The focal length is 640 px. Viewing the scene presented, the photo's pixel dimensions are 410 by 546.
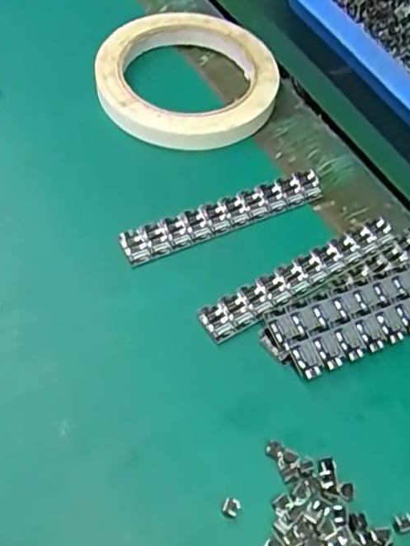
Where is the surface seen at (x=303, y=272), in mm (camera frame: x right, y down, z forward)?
(47, 0, 307)

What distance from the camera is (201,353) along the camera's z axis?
0.282 meters

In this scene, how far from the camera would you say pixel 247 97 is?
1.191ft

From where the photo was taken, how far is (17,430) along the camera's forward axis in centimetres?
25.9

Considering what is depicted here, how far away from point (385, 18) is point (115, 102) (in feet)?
0.646

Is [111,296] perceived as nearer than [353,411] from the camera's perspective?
No

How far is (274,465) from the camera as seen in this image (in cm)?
25.5

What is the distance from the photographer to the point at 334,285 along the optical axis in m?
0.298

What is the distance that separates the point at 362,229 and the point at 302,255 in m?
0.036

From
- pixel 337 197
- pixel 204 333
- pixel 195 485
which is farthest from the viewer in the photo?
pixel 337 197

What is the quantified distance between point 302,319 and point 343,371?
2.8cm

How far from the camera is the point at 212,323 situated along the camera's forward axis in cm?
28.8

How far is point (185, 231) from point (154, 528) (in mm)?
141

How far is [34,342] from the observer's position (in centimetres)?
28.0

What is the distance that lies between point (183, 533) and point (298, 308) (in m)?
0.108

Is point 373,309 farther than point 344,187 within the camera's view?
No

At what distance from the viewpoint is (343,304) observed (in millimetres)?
289

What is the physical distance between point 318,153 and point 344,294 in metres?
0.101

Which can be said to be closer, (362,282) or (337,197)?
(362,282)

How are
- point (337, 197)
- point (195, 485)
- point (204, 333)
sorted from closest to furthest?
point (195, 485) < point (204, 333) < point (337, 197)

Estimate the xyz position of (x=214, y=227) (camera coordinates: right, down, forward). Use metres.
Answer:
(0.005, -0.023, 0.321)

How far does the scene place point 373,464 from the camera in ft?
0.841

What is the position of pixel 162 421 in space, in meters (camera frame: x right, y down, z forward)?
(-0.018, 0.062, 0.264)
